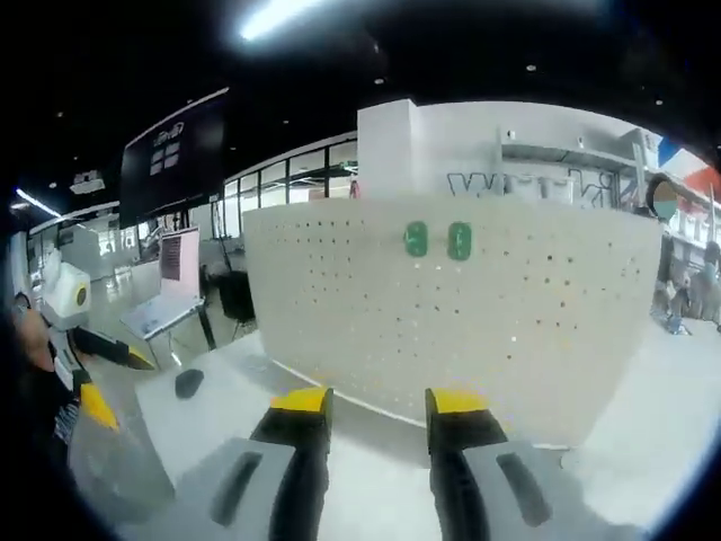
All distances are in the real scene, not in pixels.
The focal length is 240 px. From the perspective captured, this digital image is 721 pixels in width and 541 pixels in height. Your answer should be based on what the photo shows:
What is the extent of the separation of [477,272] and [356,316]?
0.19 meters

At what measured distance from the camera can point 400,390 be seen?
0.35 meters

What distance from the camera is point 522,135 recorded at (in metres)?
1.96

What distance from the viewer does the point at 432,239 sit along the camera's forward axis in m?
0.27

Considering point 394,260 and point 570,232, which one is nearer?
point 570,232

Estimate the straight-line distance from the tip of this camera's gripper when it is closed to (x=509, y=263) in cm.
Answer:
18.3

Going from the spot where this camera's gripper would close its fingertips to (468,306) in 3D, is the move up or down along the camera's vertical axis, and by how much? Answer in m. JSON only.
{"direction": "up", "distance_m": 0.021}

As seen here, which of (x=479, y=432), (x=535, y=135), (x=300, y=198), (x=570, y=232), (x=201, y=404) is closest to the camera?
(x=479, y=432)

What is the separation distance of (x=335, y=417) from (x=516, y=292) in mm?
359

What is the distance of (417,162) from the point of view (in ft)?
8.25

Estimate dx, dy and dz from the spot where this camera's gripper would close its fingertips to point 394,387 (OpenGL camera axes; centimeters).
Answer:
(2.0, -12.2, -22.6)

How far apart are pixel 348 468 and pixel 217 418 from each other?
0.891 feet

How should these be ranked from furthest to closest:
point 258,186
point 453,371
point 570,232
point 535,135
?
point 258,186 → point 535,135 → point 453,371 → point 570,232

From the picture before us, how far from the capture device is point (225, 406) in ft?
1.19

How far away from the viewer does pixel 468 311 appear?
0.877ft

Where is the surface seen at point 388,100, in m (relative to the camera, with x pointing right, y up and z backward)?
(0.156, 2.207, -2.399)

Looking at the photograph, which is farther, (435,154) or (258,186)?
(258,186)

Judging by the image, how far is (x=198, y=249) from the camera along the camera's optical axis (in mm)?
603

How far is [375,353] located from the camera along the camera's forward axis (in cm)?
35.4

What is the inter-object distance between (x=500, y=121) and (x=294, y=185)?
3.87 meters

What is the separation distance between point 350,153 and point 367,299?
392.1 centimetres

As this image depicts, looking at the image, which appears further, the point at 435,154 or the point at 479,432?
the point at 435,154

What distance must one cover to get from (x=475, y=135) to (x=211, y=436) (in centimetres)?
309.4

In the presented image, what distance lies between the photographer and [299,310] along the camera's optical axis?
0.42 m

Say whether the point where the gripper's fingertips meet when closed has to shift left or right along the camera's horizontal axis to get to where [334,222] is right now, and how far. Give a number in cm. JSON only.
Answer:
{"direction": "left", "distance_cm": 7.1}

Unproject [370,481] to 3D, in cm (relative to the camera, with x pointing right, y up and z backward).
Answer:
(-0.8, -28.9, -24.3)

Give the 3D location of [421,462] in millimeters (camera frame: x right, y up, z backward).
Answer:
(69, -278, -272)
